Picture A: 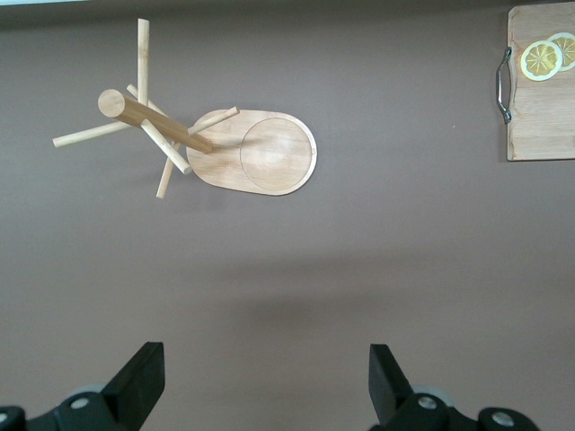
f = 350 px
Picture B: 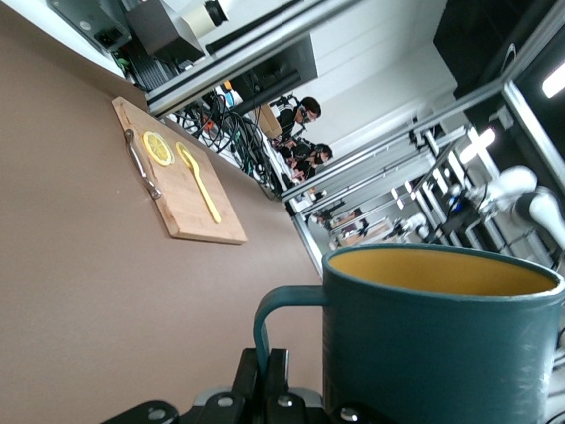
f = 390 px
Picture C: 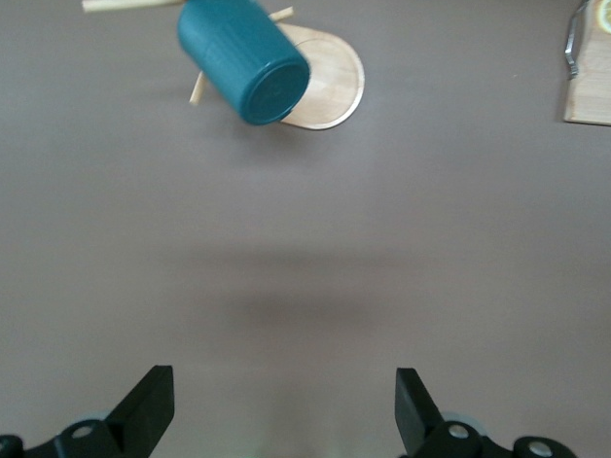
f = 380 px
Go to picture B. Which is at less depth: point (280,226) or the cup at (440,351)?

Going with the cup at (440,351).

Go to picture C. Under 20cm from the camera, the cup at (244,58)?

No.

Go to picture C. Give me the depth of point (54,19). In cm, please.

I'd say 54.9cm.

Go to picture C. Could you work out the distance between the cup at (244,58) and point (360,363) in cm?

About 51.3cm, straight-line.

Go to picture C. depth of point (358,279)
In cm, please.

Close to 61.1cm.

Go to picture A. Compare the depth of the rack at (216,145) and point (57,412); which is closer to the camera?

Point (57,412) sits closer.

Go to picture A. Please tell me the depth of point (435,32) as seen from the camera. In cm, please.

55.8cm.

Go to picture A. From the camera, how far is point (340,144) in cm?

The camera is 57.8cm from point (340,144).

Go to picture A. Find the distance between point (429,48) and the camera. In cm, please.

About 56.0cm.

